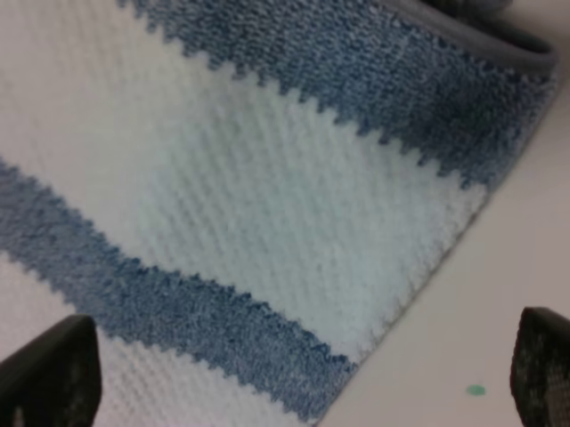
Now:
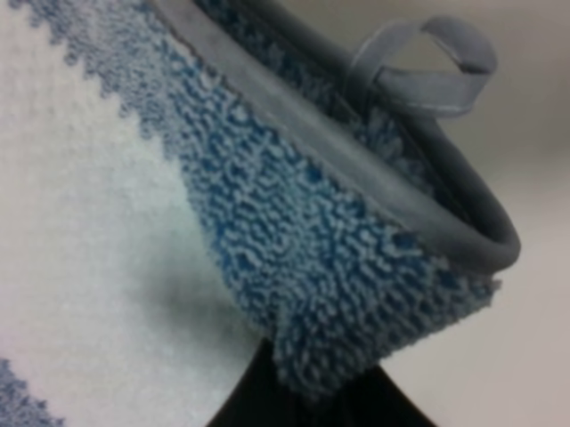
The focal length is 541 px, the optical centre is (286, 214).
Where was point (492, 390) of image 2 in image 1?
out of view
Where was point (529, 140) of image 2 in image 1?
out of view
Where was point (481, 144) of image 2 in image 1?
out of view
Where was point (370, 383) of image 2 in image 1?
on the gripper
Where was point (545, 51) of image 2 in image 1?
out of view
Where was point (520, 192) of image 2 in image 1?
out of view
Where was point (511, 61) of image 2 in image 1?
out of view
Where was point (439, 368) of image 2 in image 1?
out of view
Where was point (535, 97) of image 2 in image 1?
out of view
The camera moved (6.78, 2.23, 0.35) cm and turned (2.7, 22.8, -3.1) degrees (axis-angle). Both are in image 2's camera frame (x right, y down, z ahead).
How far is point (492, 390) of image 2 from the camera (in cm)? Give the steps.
Same point in image 1: out of view, so can't triangulate
Estimated depth ~ 31.1 cm
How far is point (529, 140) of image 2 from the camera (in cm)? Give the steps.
Same point in image 1: out of view, so can't triangulate
Estimated depth ~ 25.1 cm
